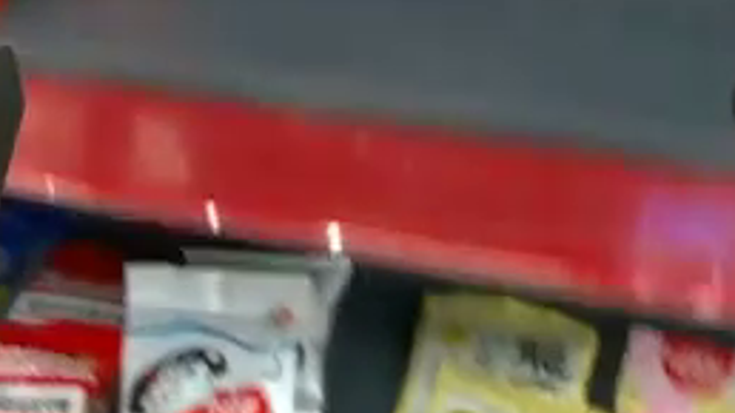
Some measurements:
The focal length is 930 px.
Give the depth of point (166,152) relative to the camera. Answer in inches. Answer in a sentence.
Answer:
Point (166,152) appears at a camera distance of 11.9 in.
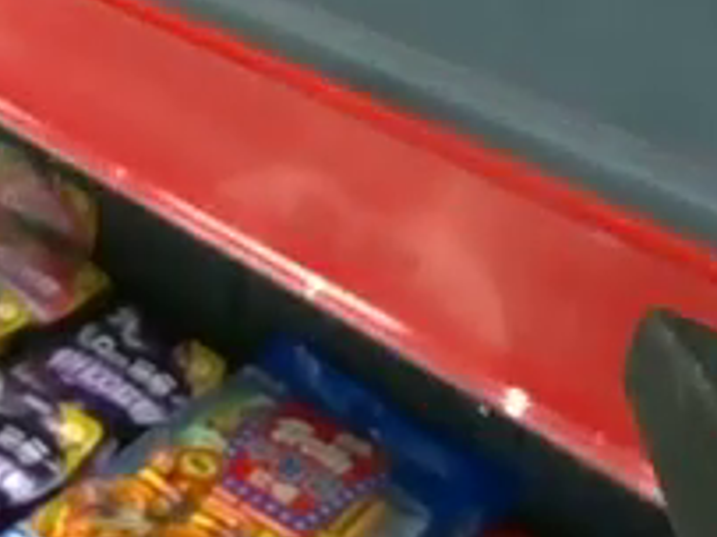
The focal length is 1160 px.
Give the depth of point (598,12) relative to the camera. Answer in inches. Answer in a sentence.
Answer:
Point (598,12) appears at a camera distance of 11.4 in.
